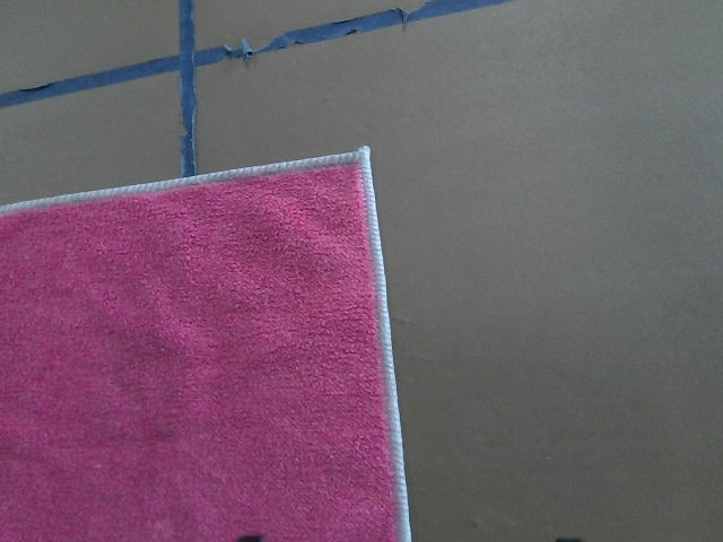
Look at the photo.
Looking at this photo, what's the depth of the spot at (359, 465) in mm? Digits only.
=> 236
Compute the depth of the spot at (607, 254) in camera coordinates. [mm] Digits only.
=> 242
what depth is the spot at (696, 475) at
[mm] Digits only.
=> 216
depth of the spot at (37, 198)
[mm] Digits only.
=> 304
Would the spot at (276, 43) be more than 200 mm from the camera in this shot?
=> yes
camera to the spot at (353, 176) distance pls
[mm] Digits only.
=> 270
